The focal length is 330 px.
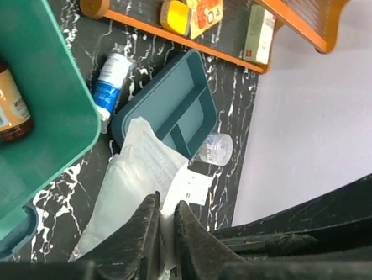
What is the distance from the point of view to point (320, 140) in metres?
0.769

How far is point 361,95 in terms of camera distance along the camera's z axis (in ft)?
2.427

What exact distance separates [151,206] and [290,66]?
0.784 metres

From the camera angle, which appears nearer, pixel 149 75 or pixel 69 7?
pixel 69 7

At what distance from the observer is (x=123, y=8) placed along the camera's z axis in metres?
0.444

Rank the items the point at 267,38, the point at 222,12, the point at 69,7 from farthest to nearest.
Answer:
the point at 267,38 > the point at 222,12 > the point at 69,7

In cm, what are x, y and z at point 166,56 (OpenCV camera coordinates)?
(-3.1, -13.0, 52.8)

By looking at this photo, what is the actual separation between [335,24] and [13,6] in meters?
0.617

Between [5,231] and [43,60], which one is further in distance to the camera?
[43,60]

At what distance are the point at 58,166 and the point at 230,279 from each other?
9.58 inches

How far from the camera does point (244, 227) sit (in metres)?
0.153

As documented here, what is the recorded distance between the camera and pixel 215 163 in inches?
23.87

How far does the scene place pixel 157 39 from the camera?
0.506 m

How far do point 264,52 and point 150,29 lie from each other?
35.4 centimetres

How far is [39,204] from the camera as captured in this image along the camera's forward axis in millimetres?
370

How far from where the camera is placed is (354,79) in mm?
753

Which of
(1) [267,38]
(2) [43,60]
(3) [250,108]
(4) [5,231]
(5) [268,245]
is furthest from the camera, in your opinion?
(3) [250,108]

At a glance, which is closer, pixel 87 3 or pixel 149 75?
pixel 87 3

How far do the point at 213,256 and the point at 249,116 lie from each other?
748 mm

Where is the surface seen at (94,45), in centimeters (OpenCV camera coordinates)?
(-11.4, -11.6, 41.2)

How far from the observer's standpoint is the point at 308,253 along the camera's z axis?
0.162m

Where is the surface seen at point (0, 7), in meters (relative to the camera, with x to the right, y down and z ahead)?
(-0.142, -0.101, 0.250)

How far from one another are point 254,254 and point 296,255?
2.3cm
